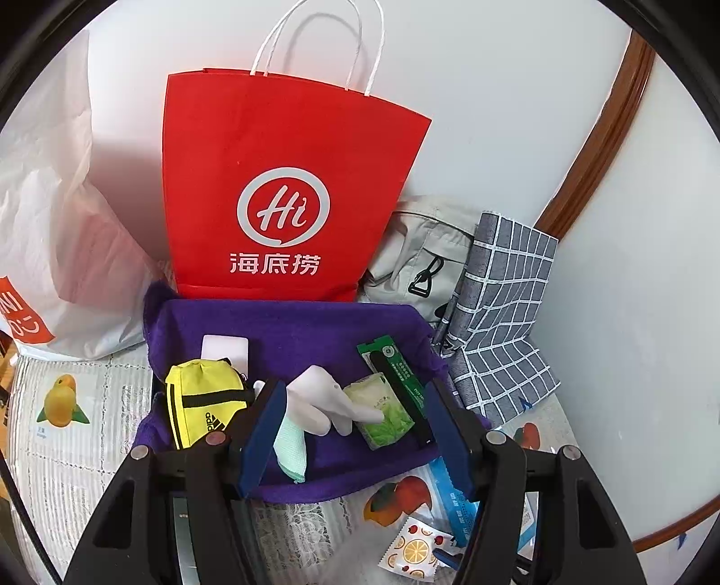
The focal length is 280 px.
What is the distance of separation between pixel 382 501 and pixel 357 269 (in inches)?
10.31

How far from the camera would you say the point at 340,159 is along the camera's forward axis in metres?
0.21

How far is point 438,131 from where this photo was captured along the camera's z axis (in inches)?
12.66

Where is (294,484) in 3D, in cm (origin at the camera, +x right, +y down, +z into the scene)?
(-5.1, 14.7, 19.9)

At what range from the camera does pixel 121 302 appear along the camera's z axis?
20.1 centimetres

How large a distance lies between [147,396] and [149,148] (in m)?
0.28

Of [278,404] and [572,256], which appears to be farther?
[572,256]

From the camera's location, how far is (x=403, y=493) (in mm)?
248

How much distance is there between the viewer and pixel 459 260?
354mm

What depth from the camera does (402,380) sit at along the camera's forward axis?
1.120 ft

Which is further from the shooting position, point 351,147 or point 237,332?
point 237,332

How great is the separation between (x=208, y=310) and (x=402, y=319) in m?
0.25

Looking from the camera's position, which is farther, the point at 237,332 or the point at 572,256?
the point at 572,256

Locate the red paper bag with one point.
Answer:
[289,190]

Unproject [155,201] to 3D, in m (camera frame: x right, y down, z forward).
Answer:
(-0.255, -0.141, 0.265)

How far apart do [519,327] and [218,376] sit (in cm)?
49.3

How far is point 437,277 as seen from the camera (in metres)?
0.37

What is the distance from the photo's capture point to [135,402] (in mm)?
210
